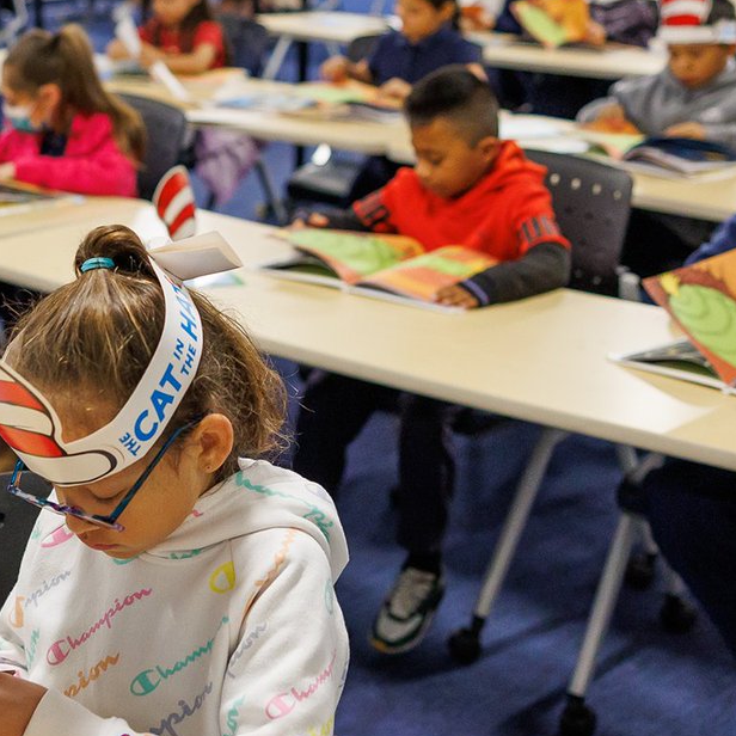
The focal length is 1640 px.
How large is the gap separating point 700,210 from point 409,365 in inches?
48.1

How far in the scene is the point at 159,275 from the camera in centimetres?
127

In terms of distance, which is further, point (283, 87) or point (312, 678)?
point (283, 87)

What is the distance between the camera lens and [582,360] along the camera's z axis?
8.21 feet

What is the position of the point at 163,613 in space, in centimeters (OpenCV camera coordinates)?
(-17, 20, 136)

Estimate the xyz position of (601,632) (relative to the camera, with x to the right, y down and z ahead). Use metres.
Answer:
(0.39, 0.44, 2.76)

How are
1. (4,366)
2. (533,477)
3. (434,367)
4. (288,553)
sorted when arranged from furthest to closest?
(533,477), (434,367), (288,553), (4,366)

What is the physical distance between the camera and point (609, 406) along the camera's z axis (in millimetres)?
2283

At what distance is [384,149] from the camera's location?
4.09 metres

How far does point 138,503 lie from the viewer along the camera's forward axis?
1.27 m

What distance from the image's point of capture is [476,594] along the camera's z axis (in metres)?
3.25

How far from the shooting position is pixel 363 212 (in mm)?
3181

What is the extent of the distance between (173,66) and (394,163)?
99 cm

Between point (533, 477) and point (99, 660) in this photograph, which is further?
point (533, 477)

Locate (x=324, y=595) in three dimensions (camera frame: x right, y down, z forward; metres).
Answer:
(-0.03, 0.18, 1.30)

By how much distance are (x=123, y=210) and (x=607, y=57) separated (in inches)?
99.0

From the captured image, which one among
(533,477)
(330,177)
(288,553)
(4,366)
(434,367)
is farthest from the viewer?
(330,177)

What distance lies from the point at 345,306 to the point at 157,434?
4.96ft

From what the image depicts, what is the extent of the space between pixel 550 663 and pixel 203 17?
9.34 ft

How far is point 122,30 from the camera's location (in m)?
4.89

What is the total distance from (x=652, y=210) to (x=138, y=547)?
2622mm

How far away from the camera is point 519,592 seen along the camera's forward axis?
129 inches
